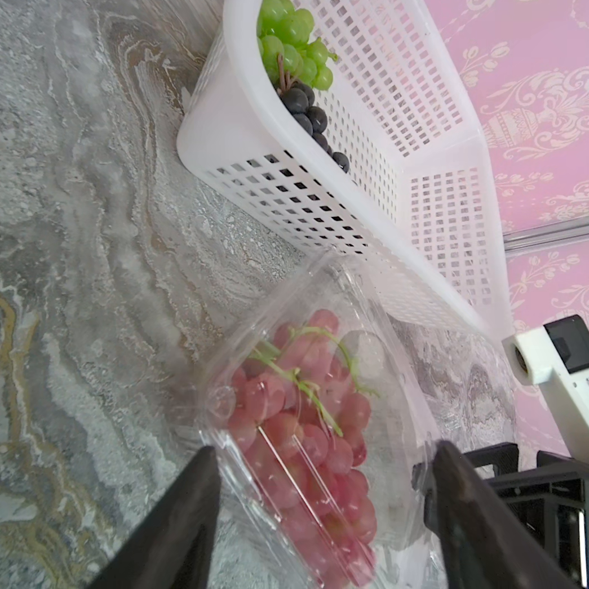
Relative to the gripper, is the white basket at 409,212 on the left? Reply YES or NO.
NO
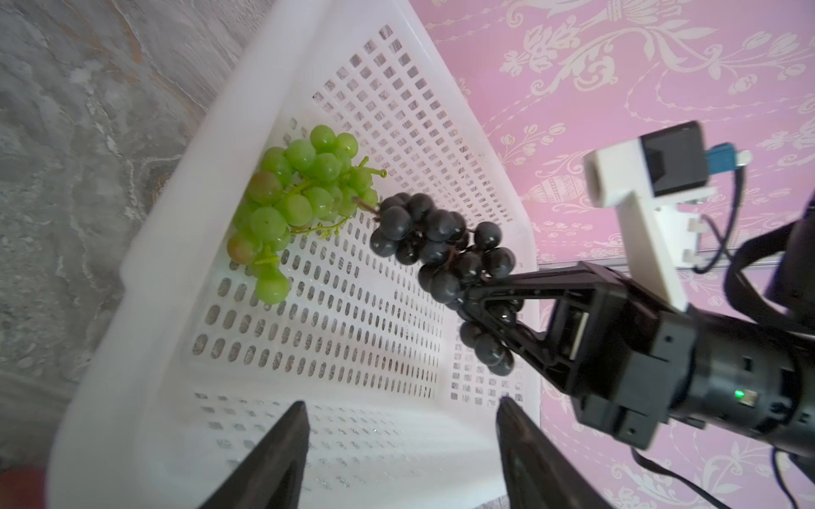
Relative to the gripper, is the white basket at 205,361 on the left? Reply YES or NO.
YES
